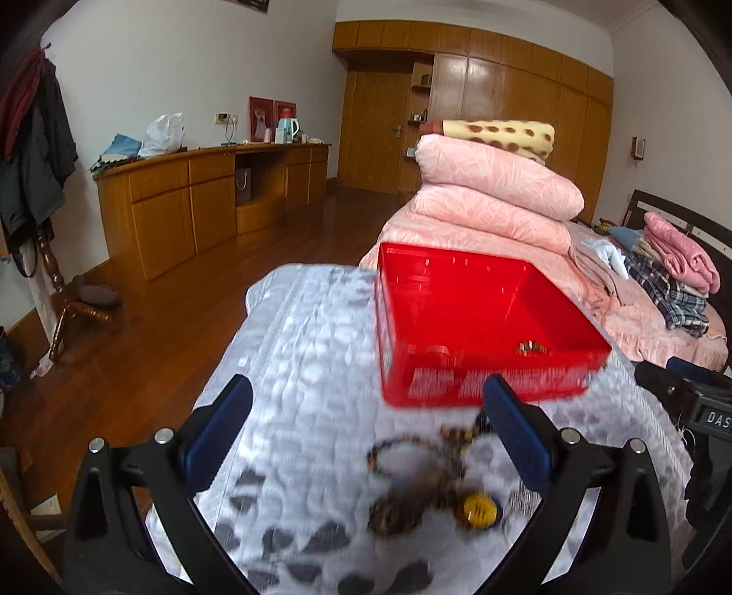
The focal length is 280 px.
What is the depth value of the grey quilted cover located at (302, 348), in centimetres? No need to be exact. 28
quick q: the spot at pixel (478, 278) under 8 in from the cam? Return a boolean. false
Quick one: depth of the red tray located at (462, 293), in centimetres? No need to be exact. 42
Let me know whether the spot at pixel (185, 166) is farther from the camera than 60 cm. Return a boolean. true
